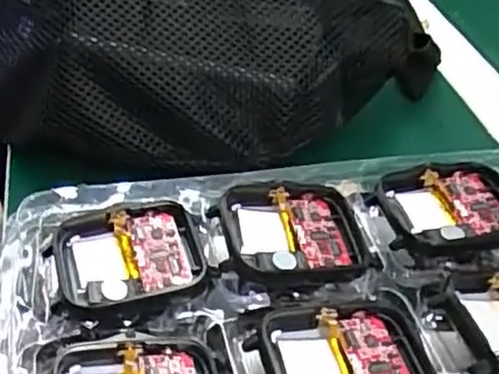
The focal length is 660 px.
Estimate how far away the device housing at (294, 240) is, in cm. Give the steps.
Edges: (223, 233), (361, 233)
Actual size ~ 4.4 cm
Apparent size = 361 - 223 = 138 px
Distance = focal length * actual size / apparent size = 660 * 4.4 / 138 = 21.0 cm
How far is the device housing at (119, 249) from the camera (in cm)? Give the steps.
Edges: (57, 280), (199, 241)
Actual size ~ 4.5 cm
Apparent size = sqrt((199 - 57)**2 + (280 - 241)**2) = 147 px
Distance = focal length * actual size / apparent size = 660 * 4.5 / 147 = 20.2 cm
